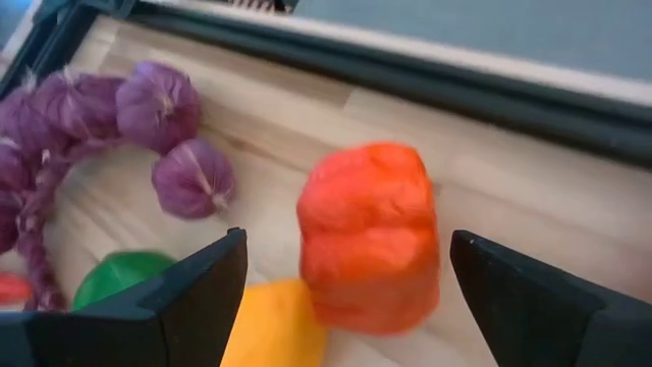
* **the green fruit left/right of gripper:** left
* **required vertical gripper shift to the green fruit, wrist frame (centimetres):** 4.9 down
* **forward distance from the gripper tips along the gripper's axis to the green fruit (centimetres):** 5.6
